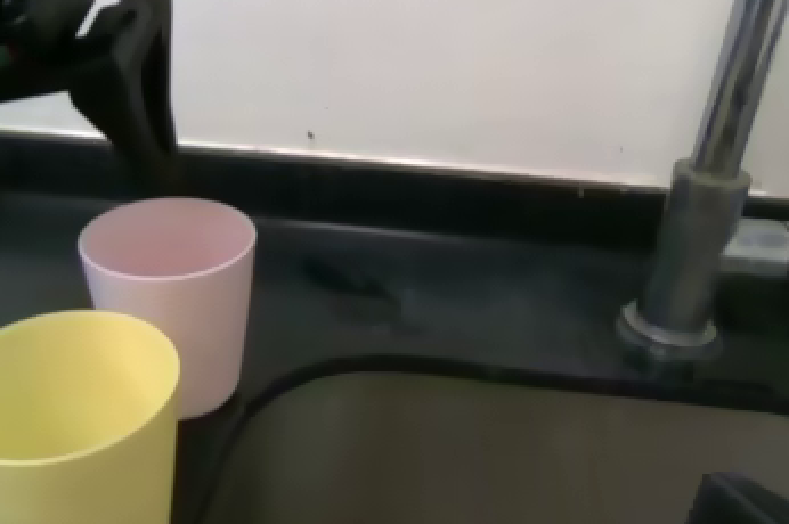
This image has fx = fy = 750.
Query: Because of the tap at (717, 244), which side of the frame is the risky lane, right or left? Answer in JSON.
Result: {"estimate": "right"}
Query: If the image is turned a quarter turn counterclockwise, does the tap end up lower or higher than the yellow cup at (51, 399)? Answer in JSON.
Result: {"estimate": "higher"}
Query: If air were blown at the yellow cup at (51, 399) from the photo's middle outward, which way would the yellow cup at (51, 399) be pushed, right or left? Answer in JSON.
Result: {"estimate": "left"}
Query: If the photo were rotated 90 degrees clockwise, which would be further left: the pink cup at (169, 247) or the yellow cup at (51, 399)? Answer in JSON.
Result: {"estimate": "the yellow cup"}
